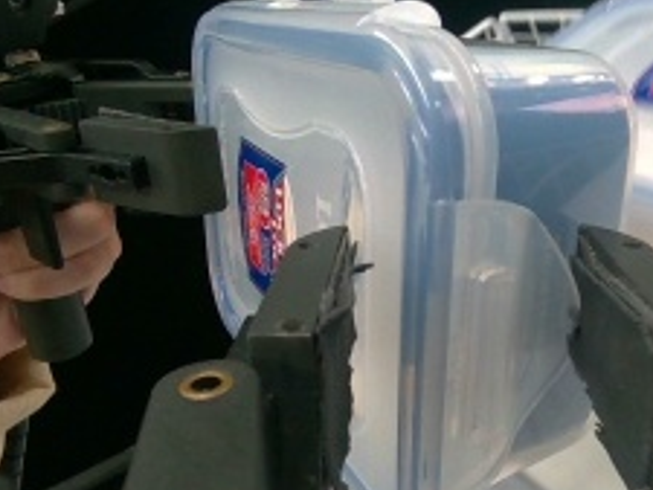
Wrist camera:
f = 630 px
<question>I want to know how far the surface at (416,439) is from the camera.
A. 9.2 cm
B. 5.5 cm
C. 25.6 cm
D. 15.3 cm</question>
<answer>A</answer>
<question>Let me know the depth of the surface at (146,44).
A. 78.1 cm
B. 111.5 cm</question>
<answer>B</answer>
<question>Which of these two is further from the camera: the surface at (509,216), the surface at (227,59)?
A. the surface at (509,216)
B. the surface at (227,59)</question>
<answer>B</answer>
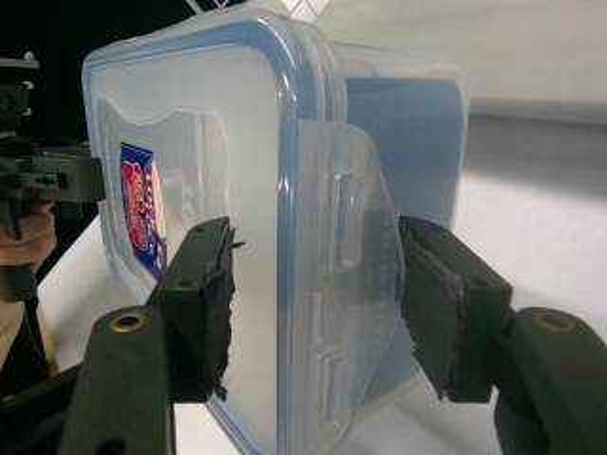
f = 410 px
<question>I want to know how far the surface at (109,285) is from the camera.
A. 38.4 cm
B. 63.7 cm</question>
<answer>A</answer>
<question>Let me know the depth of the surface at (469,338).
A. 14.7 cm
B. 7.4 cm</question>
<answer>B</answer>
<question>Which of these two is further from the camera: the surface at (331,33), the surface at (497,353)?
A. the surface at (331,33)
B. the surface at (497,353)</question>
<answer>A</answer>
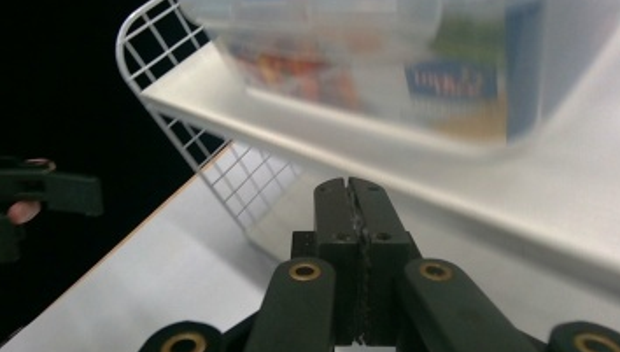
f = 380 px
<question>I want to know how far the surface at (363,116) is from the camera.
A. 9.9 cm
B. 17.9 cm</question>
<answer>B</answer>
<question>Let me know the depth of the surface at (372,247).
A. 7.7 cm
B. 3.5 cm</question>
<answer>A</answer>
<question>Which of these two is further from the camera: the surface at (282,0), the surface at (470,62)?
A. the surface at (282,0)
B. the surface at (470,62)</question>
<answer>A</answer>
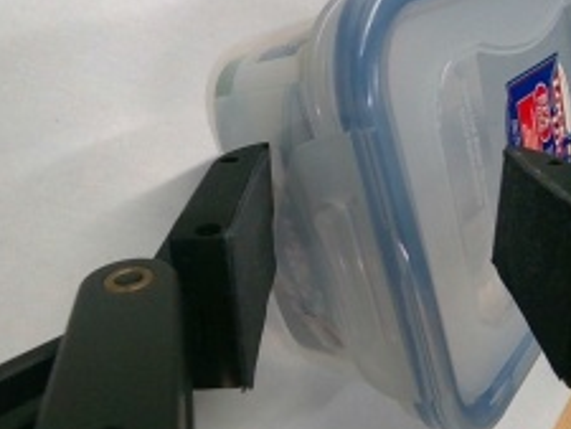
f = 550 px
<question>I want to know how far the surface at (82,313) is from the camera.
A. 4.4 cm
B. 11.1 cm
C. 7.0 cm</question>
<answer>C</answer>
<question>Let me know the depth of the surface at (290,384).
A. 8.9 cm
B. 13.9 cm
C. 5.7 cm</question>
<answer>B</answer>
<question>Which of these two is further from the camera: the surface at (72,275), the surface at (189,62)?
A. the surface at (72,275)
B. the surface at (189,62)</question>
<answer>B</answer>
